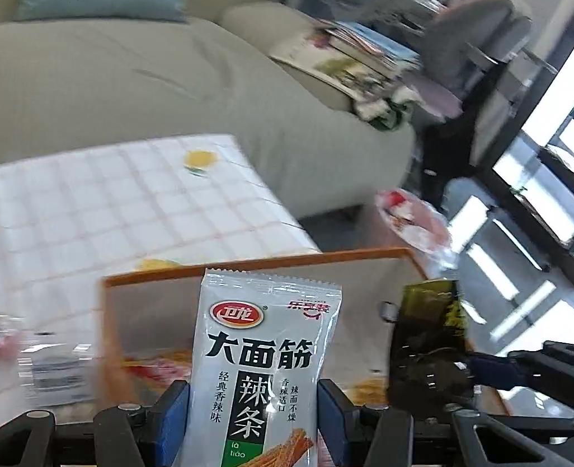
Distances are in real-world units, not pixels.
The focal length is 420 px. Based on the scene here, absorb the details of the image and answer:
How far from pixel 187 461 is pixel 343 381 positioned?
0.30 meters

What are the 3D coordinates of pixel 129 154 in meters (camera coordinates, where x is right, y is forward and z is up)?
(-0.213, 0.540, 0.113)

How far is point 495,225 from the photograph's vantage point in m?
2.05

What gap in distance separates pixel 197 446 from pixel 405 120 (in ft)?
3.47

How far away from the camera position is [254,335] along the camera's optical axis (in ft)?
0.50

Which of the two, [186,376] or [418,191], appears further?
[418,191]

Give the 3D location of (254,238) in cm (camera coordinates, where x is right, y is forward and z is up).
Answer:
(-3.9, 50.3, -0.6)

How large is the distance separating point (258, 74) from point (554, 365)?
84.0 cm

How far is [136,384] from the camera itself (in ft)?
0.89

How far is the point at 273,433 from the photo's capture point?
0.13 metres

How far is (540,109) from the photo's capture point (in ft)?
6.05

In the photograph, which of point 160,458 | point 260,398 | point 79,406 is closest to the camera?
point 160,458

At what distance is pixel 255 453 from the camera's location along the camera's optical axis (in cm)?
12.5

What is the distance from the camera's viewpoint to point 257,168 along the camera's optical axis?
31.45 inches

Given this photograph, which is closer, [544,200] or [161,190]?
[161,190]

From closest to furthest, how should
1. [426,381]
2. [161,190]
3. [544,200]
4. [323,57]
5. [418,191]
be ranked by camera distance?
[426,381] < [161,190] < [323,57] < [418,191] < [544,200]

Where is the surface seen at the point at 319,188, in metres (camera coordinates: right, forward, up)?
(0.075, 0.949, 0.102)

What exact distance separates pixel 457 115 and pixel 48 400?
4.123 feet

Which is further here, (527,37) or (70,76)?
(527,37)

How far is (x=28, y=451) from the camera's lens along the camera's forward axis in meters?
0.06

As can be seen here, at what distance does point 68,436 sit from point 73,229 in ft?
1.25

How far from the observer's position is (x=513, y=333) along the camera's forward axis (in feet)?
5.53

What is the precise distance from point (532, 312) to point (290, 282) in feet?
6.78
